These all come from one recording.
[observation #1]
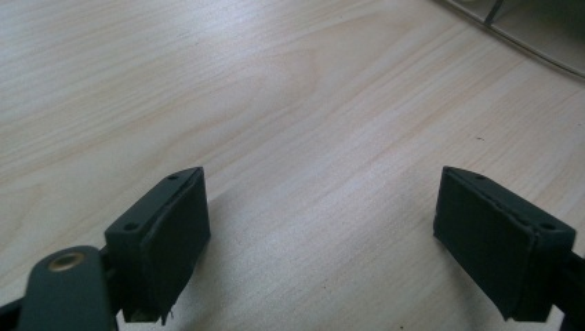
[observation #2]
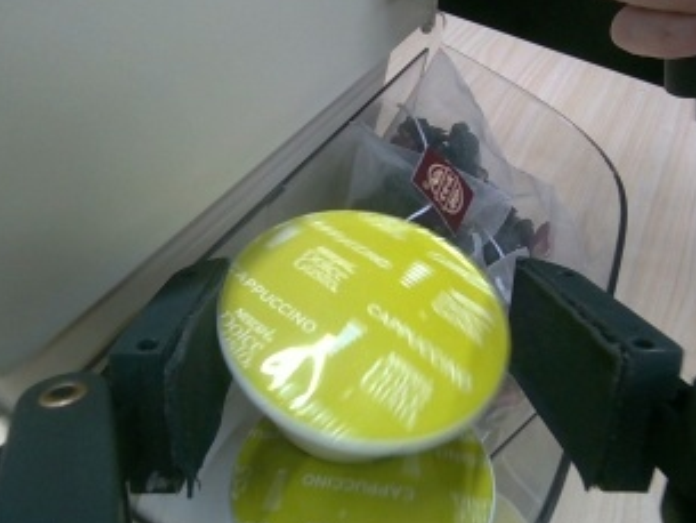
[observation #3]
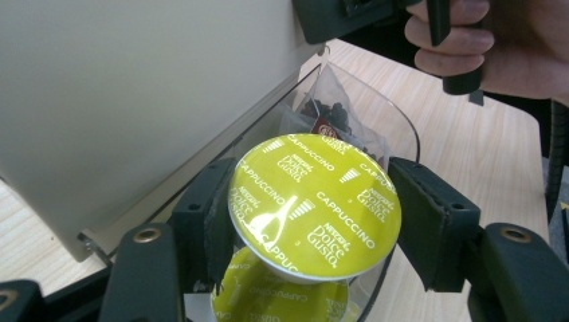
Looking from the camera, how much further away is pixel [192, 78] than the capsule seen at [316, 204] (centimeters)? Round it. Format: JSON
{"result_cm": 2}

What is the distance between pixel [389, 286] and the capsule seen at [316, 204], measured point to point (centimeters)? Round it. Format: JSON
{"result_cm": 18}

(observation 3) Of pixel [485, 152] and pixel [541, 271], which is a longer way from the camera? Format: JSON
{"result": "pixel [485, 152]"}

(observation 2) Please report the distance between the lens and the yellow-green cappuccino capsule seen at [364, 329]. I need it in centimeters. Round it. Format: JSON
{"result_cm": 8}

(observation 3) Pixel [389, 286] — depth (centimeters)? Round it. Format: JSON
{"result_cm": 21}

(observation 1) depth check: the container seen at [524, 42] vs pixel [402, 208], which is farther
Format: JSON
{"result": "container seen at [524, 42]"}

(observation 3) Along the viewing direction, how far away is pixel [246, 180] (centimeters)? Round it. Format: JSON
{"result_cm": 8}

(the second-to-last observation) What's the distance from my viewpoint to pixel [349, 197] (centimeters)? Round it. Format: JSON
{"result_cm": 15}

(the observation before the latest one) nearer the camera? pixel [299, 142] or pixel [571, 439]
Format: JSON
{"result": "pixel [571, 439]"}

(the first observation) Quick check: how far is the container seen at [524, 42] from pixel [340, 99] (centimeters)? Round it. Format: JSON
{"result_cm": 10}

